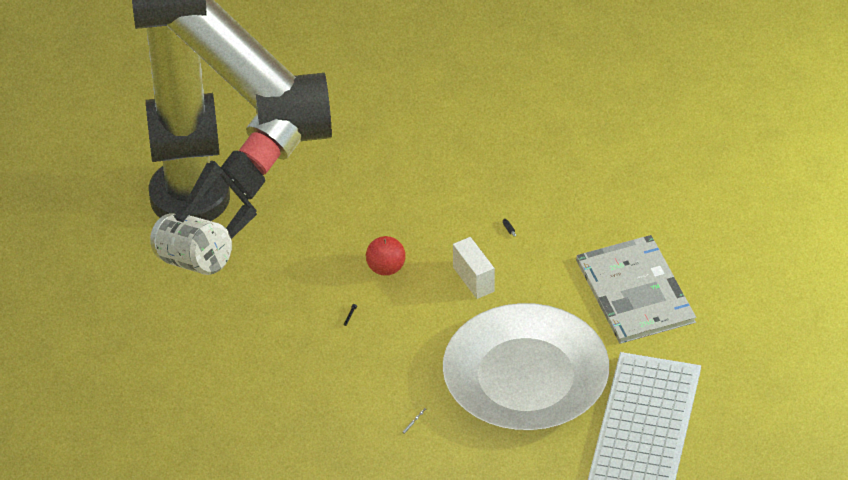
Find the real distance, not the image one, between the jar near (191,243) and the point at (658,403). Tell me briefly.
Close to 0.78 metres.
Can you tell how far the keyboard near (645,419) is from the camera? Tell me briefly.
Approximately 4.78 metres.
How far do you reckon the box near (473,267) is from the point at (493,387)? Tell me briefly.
Around 0.22 metres, point to point.
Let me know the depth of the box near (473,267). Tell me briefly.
Somewhere near 4.94 metres.
